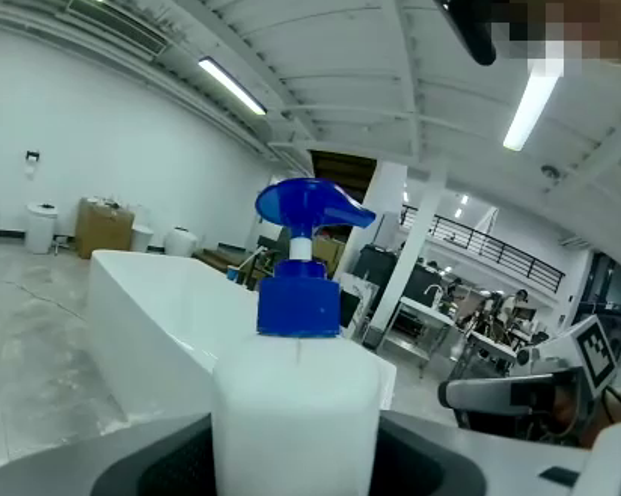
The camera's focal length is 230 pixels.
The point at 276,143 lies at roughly 432 centimeters from the camera.
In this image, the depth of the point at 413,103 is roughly 219 centimeters.
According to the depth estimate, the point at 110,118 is 242 centimeters from the camera.
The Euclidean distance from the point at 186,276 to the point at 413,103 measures 266 centimeters.
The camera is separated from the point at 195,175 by 389 centimeters.
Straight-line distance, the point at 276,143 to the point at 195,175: 162 centimeters.
